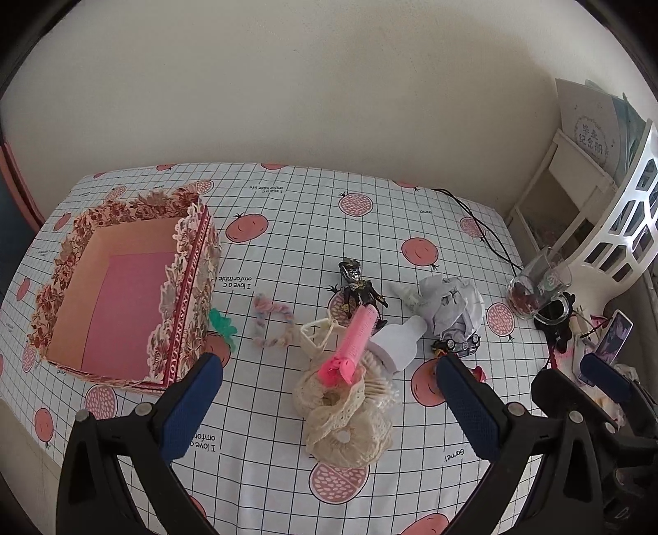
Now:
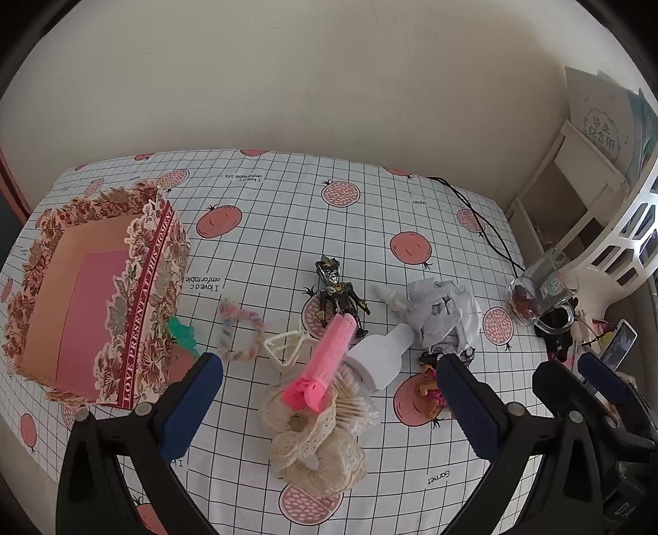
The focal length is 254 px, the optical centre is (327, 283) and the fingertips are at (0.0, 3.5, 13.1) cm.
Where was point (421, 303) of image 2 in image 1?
[431, 297]
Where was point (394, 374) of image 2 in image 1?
[411, 359]
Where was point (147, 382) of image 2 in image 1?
[188, 367]
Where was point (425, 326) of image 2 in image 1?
[436, 315]
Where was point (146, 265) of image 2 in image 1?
[190, 261]
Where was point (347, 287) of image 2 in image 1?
[367, 284]
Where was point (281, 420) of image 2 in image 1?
[316, 396]
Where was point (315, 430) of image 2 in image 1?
[348, 401]
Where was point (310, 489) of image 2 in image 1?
[341, 462]
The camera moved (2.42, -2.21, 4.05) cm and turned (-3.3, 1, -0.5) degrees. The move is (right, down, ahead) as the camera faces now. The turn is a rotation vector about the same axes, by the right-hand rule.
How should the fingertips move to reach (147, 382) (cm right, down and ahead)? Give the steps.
Match in image 1: (188, 367)
Lens distortion: too large to triangulate
Estimated depth ≈ 18.0 cm
Right of the camera ≈ -17.0 cm
Down from the camera ≈ 9.4 cm
From the fingertips = (right, down, depth) - fingertips = (-17.0, 9.4, 18.0) - (0.0, 3.5, 13.1) = (-17.0, 5.9, 4.9) cm
If I closed now, would that point be between the fingertips? no
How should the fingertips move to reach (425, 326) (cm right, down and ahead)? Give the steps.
Match in image 1: (436, 315)
Lens distortion: small
With the camera's turn undone = (436, 315) rotated by (3.3, -1, 0.5) degrees = (430, 301)
Disparity in y = 301 - 326 = -25 px
Pixels from centre = 301 - 283 = 18 px
Depth = (focal length × move down - pixels from centre × move ahead) / disparity = (254 × (-2.21) - 18 × 4.05) / (-25) = (-561.34 - 72.9) / (-25) = -634.24 / (-25) = 25.4 cm
Right of the camera ≈ 10.4 cm
Down from the camera ≈ 4.6 cm
From the fingertips = (right, down, depth) - fingertips = (10.4, 4.6, 25.4) - (0.0, 3.5, 13.1) = (10.4, 1.1, 12.3) cm
If I closed now, would that point be between the fingertips? no
